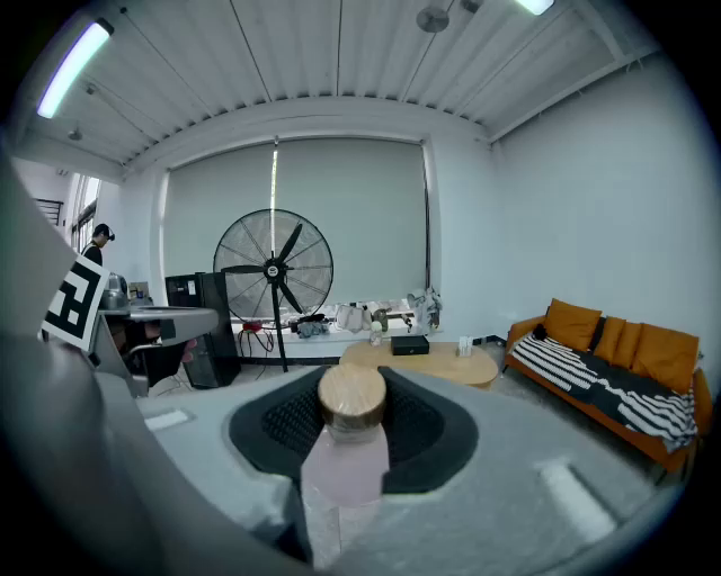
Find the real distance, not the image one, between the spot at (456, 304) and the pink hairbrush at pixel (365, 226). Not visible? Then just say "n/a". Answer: n/a
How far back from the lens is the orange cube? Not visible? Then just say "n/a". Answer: n/a
